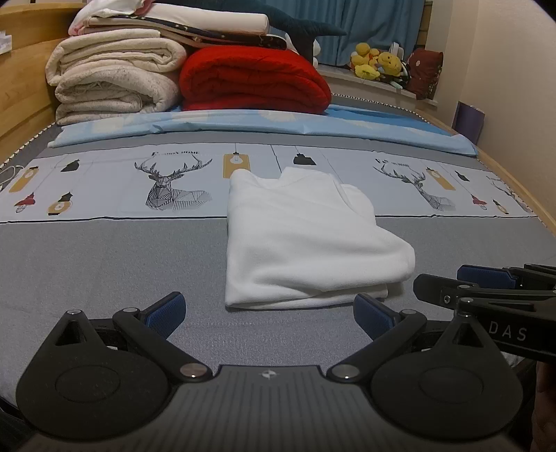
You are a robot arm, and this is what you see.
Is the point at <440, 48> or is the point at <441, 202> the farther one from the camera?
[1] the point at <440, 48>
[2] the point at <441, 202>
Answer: [1]
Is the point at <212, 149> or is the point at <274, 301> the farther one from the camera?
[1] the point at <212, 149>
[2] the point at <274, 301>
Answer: [1]
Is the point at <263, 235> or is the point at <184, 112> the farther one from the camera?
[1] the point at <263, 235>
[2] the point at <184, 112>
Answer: [2]
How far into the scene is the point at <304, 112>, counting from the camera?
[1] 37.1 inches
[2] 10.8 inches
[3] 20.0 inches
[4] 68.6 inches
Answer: [1]
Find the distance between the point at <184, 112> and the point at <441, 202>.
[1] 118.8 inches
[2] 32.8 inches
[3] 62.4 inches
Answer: [2]
